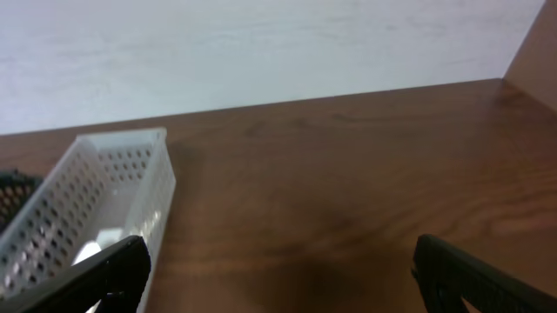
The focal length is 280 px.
Q1. How far ahead, along the approach direction, is the white basket seen at (105, 190) from the gripper fingers?
A1. 28.0 cm.

Q2. Left or right of the gripper: the white basket seen at (105, 190)?
A2. Left.

Q3. How far away from the fingertips is the black basket seen at (18, 183)?
A3. 38.3 cm.

